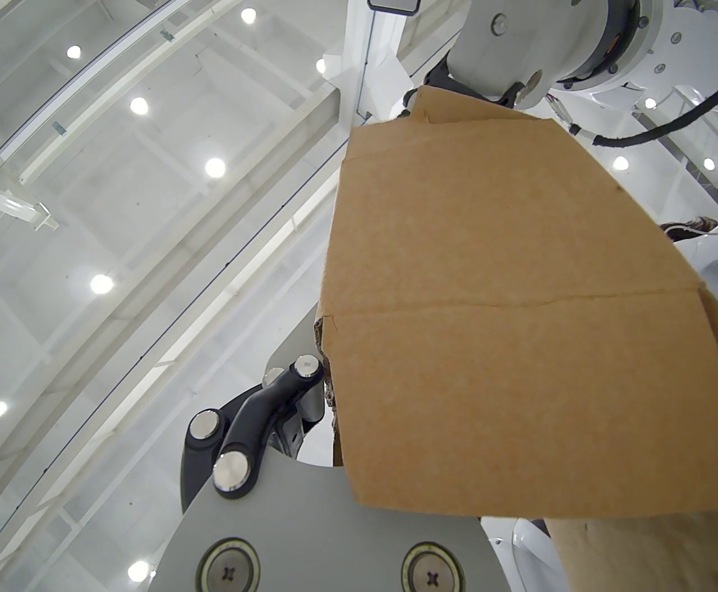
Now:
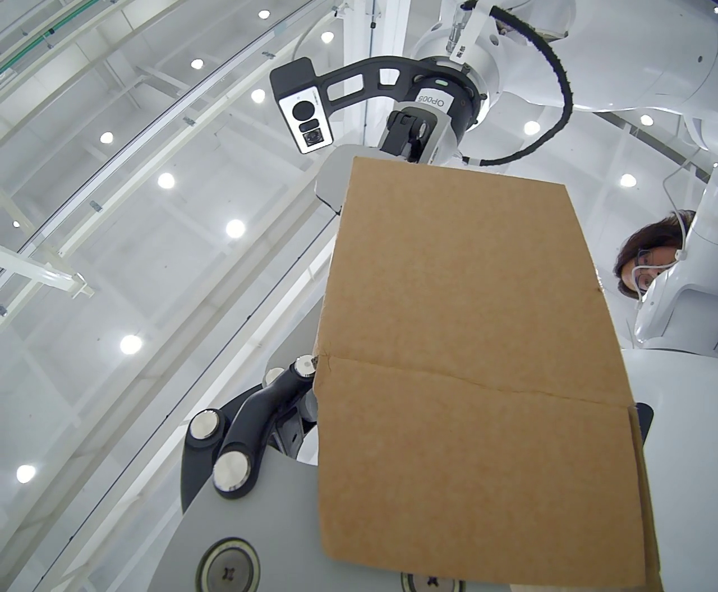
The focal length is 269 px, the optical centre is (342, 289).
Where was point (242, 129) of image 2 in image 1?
[227, 53]
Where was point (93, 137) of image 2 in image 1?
[59, 50]
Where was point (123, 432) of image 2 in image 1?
[96, 371]
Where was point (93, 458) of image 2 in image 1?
[65, 395]
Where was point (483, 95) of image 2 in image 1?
out of view
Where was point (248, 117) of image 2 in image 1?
[235, 39]
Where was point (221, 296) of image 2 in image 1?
[199, 239]
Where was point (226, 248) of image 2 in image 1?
[205, 188]
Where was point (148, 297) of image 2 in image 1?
[119, 235]
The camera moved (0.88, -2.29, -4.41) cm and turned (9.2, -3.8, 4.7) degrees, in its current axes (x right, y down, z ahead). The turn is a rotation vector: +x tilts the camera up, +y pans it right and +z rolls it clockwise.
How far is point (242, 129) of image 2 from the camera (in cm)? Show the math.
Match in image 1: (227, 53)
Lens distortion: too large to triangulate
Depth ~ 383.7 cm
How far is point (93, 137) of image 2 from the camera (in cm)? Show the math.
Match in image 1: (59, 50)
Lens distortion: too large to triangulate
Depth ~ 330.7 cm
